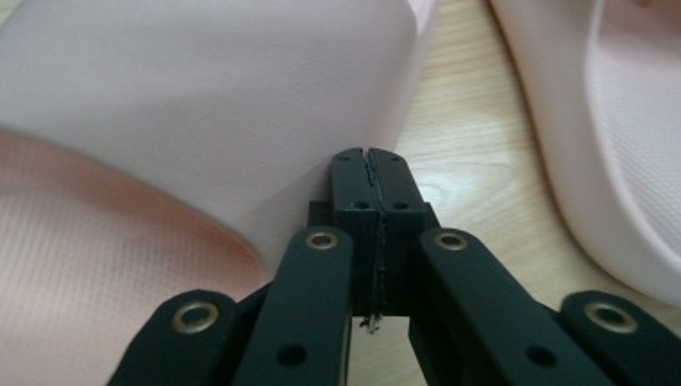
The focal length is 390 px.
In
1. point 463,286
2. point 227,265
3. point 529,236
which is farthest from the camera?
point 529,236

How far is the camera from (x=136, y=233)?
0.128m

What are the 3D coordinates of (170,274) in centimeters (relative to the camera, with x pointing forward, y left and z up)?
(10.9, 4.8, -2.3)

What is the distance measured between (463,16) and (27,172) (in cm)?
20.9

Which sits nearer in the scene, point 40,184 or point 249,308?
point 249,308

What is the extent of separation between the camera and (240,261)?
4.59 inches

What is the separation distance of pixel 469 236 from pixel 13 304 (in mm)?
128

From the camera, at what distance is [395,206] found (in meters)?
0.088

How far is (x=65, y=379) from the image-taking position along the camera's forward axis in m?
0.107

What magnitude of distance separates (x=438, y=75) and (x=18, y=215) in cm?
17.6

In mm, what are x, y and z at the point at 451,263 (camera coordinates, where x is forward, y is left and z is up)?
(71, -20, -13)

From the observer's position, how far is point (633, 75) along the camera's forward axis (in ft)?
0.554

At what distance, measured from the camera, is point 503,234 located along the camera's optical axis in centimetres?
15.4

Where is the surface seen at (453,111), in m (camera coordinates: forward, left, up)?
(0.178, -0.052, 0.037)

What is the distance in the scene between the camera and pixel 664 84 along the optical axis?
170mm

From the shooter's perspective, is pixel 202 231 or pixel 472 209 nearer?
pixel 202 231

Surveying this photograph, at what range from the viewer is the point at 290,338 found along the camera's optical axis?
0.054 metres

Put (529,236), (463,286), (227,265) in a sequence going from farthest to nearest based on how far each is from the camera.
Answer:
(529,236), (227,265), (463,286)

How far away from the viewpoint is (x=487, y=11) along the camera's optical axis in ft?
0.709

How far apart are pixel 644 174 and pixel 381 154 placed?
0.343 ft

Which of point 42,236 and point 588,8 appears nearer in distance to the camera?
point 42,236

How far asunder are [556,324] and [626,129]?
13.4cm

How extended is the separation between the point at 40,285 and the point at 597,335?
5.56 inches
